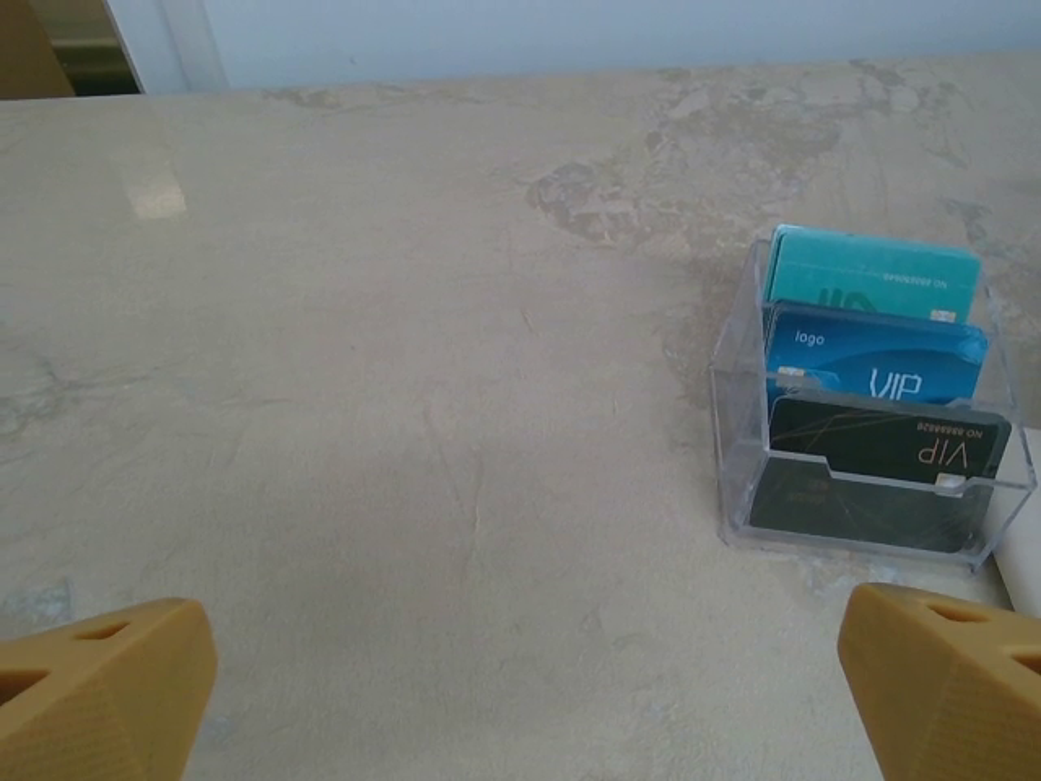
| the card holder at (940,497) to the dark VIP card at (898,440) dist | 2.5 centimetres |
| the card holder at (940,497) distance to camera | 23.7 centimetres |
| true width of the dark VIP card at (898,440) | 2.9 centimetres |
| the dark VIP card at (898,440) len | 9.2 centimetres |
| viewer distance to the dark VIP card at (898,440) | 24.2 centimetres |
